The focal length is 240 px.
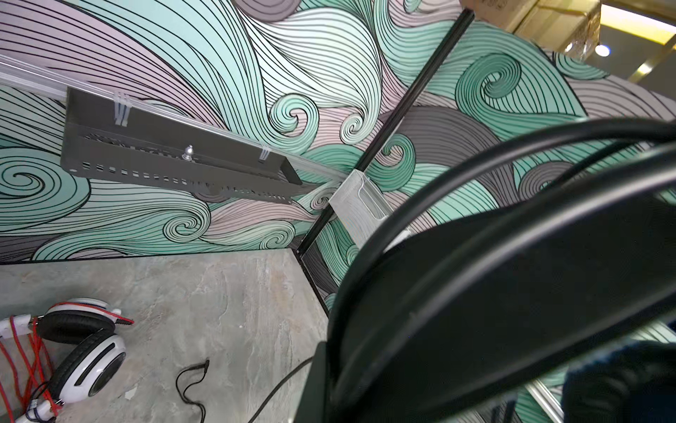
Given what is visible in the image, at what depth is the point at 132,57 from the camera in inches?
15.65

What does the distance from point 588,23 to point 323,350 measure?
2.241 m

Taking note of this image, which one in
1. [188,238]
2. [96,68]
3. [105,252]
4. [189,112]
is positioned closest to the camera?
[96,68]

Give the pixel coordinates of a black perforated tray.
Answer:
(175, 153)

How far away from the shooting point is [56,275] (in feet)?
1.674

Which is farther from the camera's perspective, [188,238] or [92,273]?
[188,238]

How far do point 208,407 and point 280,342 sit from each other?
8.83 inches

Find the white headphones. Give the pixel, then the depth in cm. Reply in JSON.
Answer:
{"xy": [92, 359], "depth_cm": 38.6}

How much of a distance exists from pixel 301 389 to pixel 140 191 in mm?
619

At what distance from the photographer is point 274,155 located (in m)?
0.630

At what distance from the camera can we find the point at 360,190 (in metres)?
0.803

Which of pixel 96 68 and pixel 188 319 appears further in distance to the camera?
pixel 188 319

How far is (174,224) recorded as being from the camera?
2.172 ft

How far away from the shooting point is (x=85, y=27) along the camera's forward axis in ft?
1.150

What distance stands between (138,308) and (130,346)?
0.268 feet

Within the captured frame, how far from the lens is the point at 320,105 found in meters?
0.645

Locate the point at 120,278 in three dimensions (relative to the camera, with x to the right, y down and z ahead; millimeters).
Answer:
(-517, 139, 577)

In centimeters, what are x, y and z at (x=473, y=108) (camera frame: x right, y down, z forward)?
(39.3, -28.6, 66.4)

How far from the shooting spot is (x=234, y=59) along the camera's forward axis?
0.473 metres
